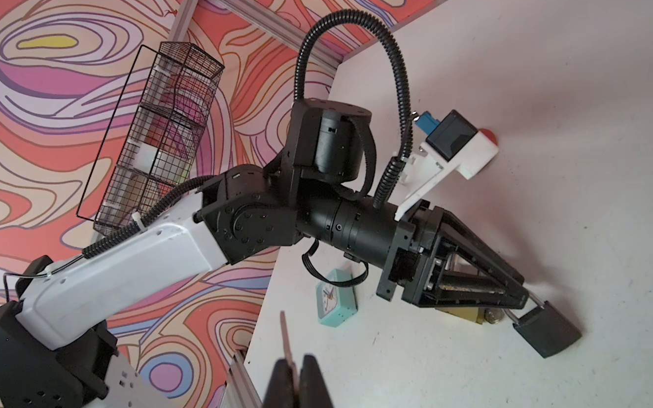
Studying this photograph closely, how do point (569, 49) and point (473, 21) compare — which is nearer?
point (569, 49)

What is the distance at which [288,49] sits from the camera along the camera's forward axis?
824 millimetres

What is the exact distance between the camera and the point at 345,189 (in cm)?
31.7

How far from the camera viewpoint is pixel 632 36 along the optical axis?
0.305 meters

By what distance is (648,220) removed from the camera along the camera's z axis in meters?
0.261

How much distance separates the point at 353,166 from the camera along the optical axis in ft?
0.992

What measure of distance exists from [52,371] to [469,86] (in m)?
0.531

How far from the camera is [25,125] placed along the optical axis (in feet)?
1.894

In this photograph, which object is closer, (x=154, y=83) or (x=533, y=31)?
(x=533, y=31)

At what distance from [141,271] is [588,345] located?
0.353m

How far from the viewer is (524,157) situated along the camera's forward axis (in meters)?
0.350

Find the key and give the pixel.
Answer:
(286,336)

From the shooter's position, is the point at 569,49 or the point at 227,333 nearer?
the point at 569,49

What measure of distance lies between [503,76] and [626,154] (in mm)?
158

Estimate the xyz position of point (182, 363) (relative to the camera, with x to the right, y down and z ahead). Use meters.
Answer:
(-0.337, 0.344, 0.753)

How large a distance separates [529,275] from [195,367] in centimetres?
73.0

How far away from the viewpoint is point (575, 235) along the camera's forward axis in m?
0.295

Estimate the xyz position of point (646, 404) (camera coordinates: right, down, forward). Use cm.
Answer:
(19.8, 11.6, 23.7)
